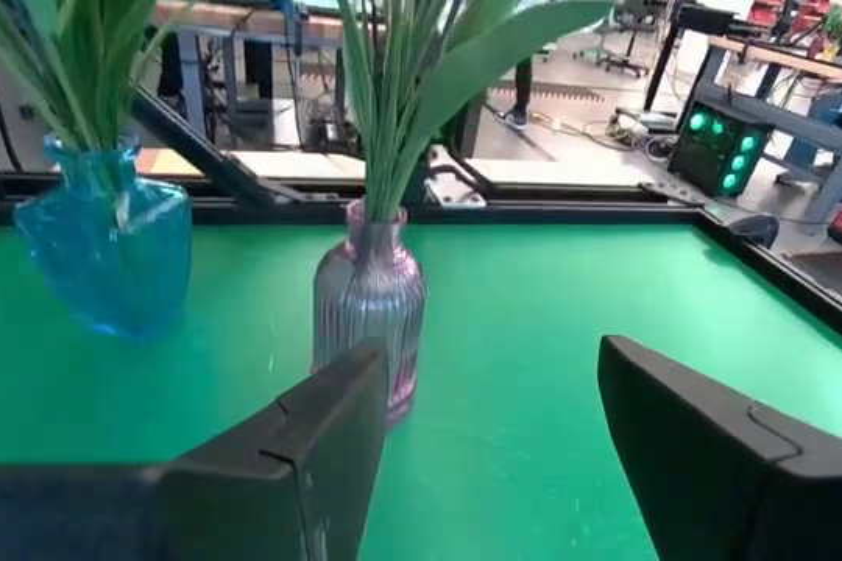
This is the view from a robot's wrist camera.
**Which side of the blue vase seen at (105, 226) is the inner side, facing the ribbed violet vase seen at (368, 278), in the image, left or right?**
Right.

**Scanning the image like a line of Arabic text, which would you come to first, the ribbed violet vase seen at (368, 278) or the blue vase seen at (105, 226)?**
The ribbed violet vase.

